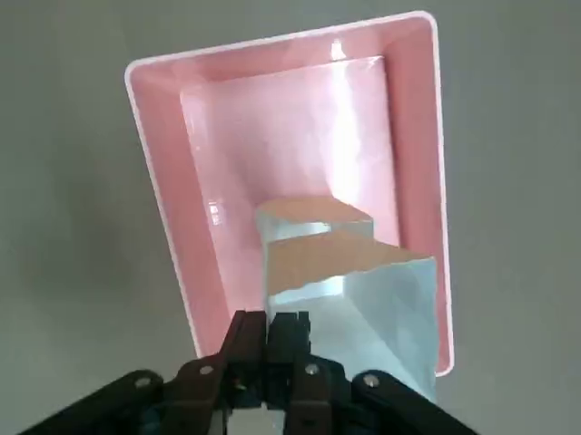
<question>What is the depth value of the spot at column 96, row 41?
a. 62.4 cm
b. 35.2 cm
c. 110.6 cm</question>
<answer>b.</answer>
<question>What is the depth value of the spot at column 495, row 333?
a. 85.8 cm
b. 22.6 cm
c. 44.0 cm
d. 167.3 cm</question>
<answer>c.</answer>
<question>What is the depth value of the spot at column 537, row 112?
a. 22.7 cm
b. 61.0 cm
c. 100.0 cm
d. 37.2 cm</question>
<answer>d.</answer>
<question>What is the depth value of the spot at column 228, row 138?
a. 37.6 cm
b. 17.6 cm
c. 172.5 cm
d. 80.5 cm</question>
<answer>a.</answer>
<question>What is the depth value of the spot at column 553, row 23?
a. 16.7 cm
b. 35.0 cm</question>
<answer>b.</answer>
<question>What is the depth value of the spot at column 50, row 408?
a. 46.5 cm
b. 24.8 cm</question>
<answer>a.</answer>
<question>Does the spot at column 270, row 102 lie beyond 20 cm of the camera?
a. Yes
b. No</question>
<answer>a.</answer>
